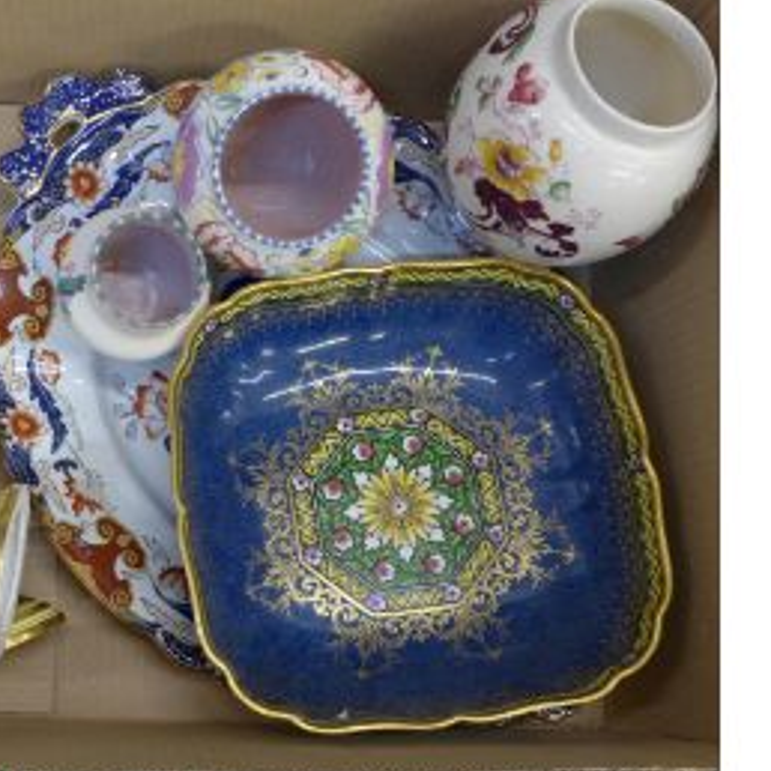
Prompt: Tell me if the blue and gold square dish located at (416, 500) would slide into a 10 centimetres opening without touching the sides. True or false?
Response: False.

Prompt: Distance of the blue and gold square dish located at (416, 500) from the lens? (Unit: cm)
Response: It's 81.8 centimetres away.

